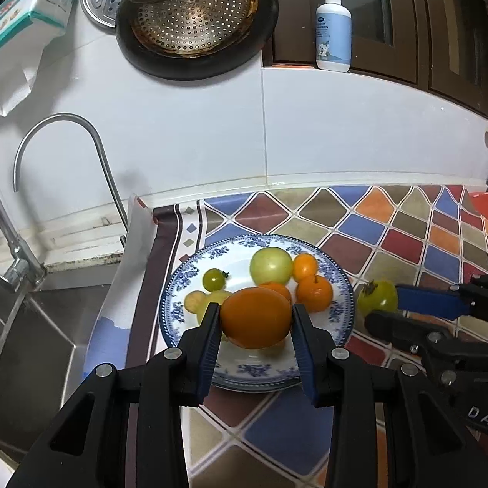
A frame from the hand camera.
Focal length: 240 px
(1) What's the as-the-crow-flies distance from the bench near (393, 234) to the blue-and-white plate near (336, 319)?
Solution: 21.5 cm.
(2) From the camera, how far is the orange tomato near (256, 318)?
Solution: 10.5 cm.
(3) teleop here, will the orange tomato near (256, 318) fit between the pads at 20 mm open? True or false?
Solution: False.
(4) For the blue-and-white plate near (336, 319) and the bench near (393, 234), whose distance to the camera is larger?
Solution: The bench.
